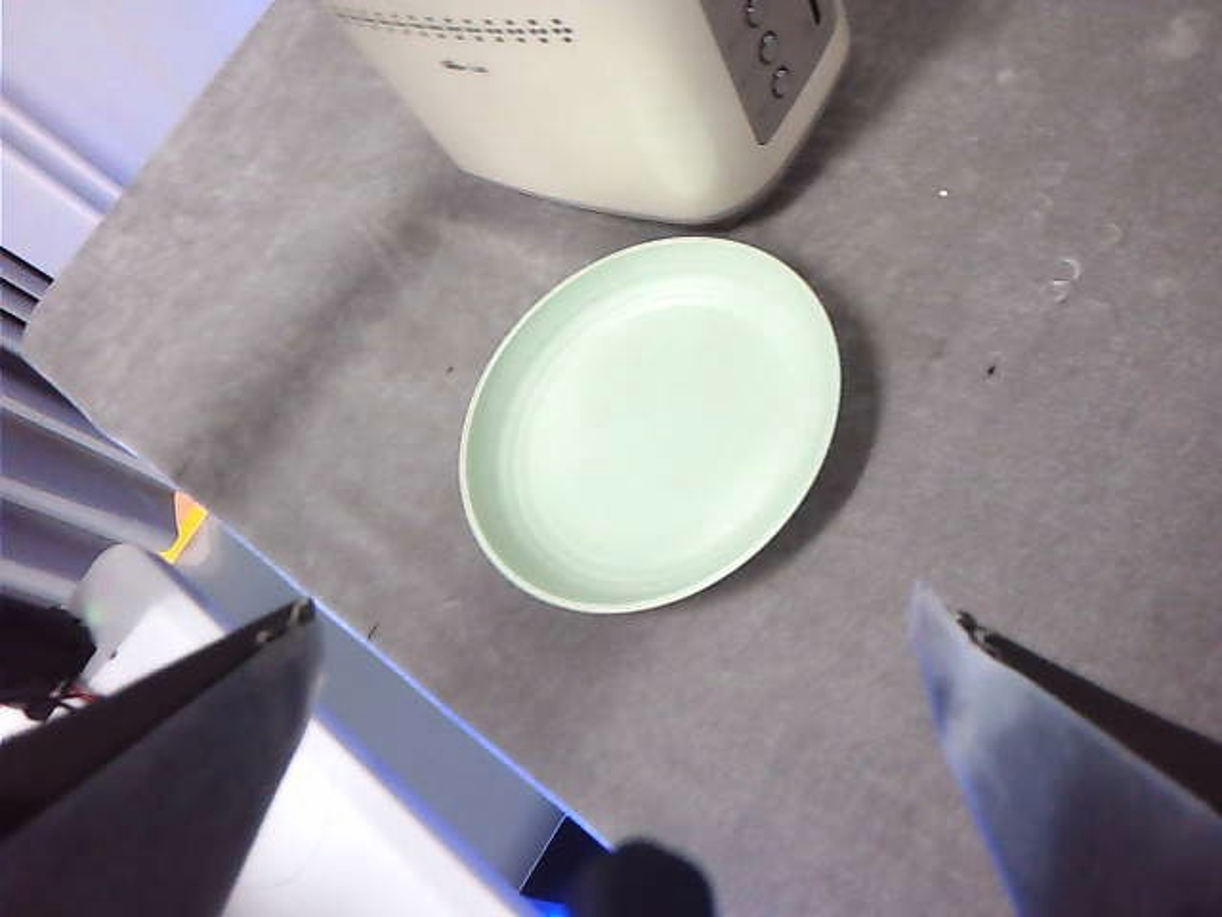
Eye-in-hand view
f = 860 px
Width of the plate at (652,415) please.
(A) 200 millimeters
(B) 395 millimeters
A
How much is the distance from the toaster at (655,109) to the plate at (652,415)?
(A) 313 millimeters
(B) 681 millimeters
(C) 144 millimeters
C
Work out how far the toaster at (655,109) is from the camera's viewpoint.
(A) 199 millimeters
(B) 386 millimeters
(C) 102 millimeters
B
